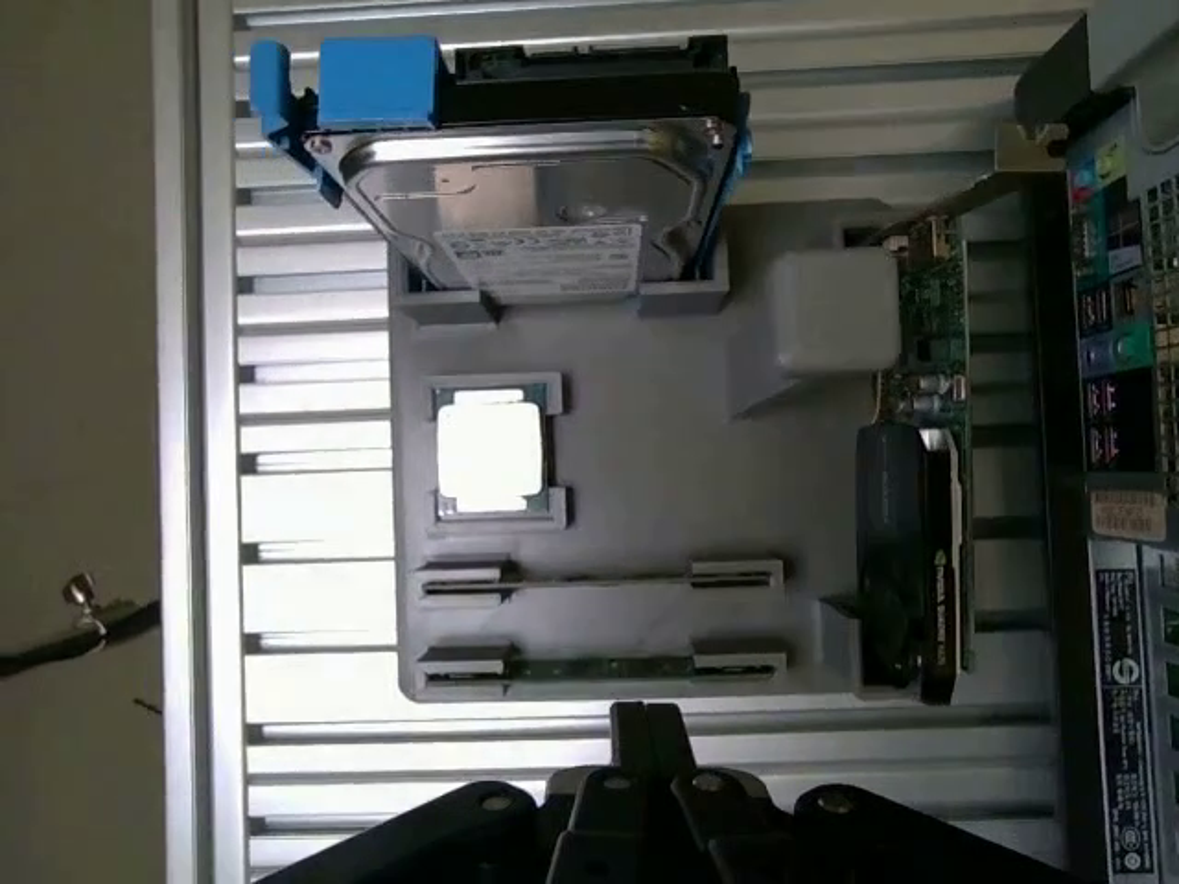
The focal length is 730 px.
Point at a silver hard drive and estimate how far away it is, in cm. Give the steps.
Location: (575, 210)
Edges: (368, 220), (714, 206)
Apparent size = sqrt((714 - 368)^2 + (220 - 206)^2) = 346 px
Physical size ≈ 9.8 cm
Depth = focal length * physical size / apparent size = 730 * 9.8 / 346 = 20.7 cm
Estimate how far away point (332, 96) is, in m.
0.16
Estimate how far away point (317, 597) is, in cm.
31.8
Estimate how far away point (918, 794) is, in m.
0.30
